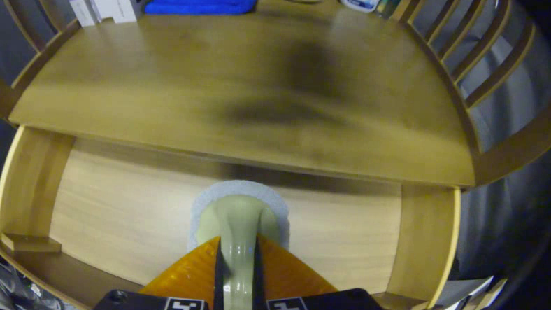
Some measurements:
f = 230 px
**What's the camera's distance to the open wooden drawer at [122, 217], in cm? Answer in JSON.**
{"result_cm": 20.6}

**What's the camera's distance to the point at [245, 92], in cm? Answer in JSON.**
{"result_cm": 16.8}

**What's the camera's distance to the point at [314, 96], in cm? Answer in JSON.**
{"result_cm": 17.7}

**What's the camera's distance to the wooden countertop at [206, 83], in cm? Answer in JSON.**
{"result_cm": 16.6}

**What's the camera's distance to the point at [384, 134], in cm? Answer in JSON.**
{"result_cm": 17.6}

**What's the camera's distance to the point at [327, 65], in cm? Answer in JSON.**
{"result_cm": 19.7}

